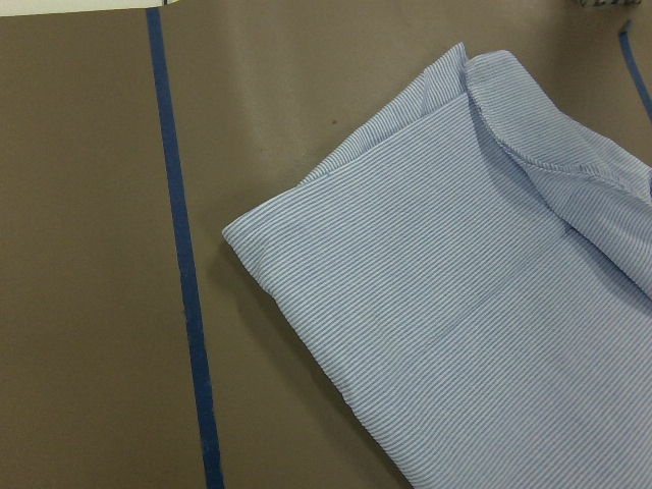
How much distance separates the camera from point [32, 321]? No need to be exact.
28 cm

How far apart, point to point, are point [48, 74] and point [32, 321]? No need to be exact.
17 cm

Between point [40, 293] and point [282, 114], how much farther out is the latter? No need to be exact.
6 cm

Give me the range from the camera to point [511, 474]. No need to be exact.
29 cm

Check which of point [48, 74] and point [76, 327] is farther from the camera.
point [48, 74]

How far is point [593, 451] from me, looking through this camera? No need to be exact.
30 cm

